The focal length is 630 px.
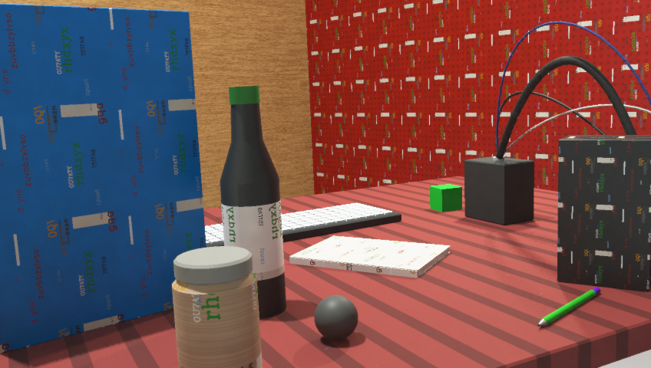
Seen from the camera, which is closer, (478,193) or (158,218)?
(158,218)

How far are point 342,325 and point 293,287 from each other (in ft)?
0.598

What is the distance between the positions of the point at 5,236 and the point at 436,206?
746mm

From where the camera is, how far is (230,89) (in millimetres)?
617

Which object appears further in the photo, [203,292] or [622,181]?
[622,181]

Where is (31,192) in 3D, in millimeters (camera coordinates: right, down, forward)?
(-269, 8, 574)

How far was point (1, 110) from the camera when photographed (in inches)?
21.80

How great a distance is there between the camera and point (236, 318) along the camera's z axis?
1.499 feet

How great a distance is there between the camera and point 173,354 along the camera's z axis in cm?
55.3

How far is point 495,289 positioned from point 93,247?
0.423 metres

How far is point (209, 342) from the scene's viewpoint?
0.453 m

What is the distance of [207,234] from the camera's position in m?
0.941

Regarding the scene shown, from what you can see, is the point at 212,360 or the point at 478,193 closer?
the point at 212,360

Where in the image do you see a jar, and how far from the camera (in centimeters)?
[216, 309], 45.0 centimeters

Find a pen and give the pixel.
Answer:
(569, 307)

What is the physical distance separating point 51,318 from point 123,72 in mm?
246

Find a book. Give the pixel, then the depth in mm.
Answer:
[372,256], 809 mm

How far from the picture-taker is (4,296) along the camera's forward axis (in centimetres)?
56.9

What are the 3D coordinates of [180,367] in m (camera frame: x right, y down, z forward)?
(-0.109, 0.138, 0.473)

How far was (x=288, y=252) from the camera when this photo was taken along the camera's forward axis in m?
0.885

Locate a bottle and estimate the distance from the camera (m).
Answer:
(253,200), 0.613 m
